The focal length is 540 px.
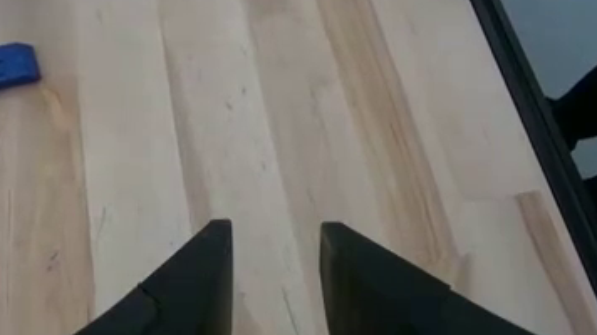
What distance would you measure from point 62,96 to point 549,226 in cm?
24.6

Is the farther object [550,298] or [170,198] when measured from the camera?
[550,298]

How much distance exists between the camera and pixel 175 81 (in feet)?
0.859

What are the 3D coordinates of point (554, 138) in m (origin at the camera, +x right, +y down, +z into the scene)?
(0.135, -0.016, 0.310)

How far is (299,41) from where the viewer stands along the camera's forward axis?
292mm

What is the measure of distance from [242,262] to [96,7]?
5.88 inches

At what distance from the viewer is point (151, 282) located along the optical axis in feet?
0.252

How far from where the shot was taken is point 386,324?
0.246ft

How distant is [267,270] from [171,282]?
0.542 feet

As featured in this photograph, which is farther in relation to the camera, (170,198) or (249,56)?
(249,56)

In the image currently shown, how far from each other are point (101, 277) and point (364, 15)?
19.9 cm

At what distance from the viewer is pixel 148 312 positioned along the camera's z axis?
0.219 feet

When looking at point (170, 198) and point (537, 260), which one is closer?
point (170, 198)

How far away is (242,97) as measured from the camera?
268 millimetres

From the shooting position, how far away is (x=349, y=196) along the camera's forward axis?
26.4 cm

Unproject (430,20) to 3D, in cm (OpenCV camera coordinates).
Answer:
(7.4, -8.5, 32.1)

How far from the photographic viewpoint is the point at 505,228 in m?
0.281

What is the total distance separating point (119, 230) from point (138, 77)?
77mm

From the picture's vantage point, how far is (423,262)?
26.2cm

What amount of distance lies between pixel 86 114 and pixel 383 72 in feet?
0.511

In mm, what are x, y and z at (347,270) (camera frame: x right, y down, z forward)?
(7, 16, 89)
